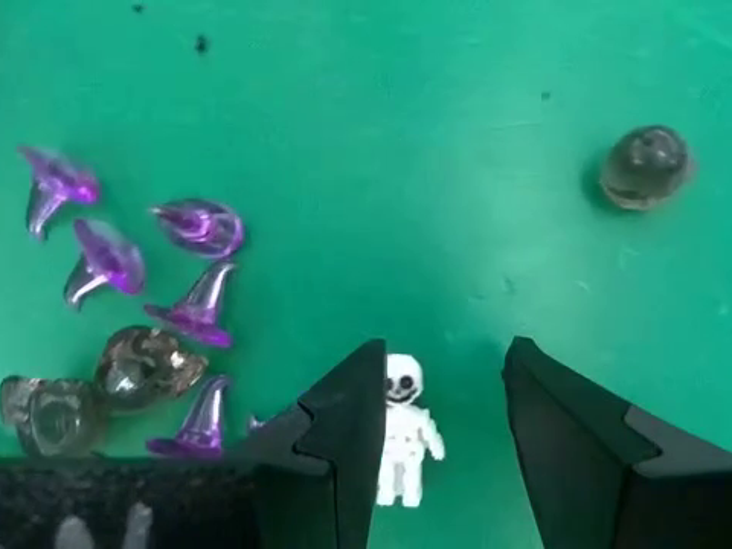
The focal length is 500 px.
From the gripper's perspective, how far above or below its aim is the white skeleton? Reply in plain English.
Offset is 21 millimetres down.
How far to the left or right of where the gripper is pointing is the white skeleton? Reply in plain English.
That's 8 millimetres left.
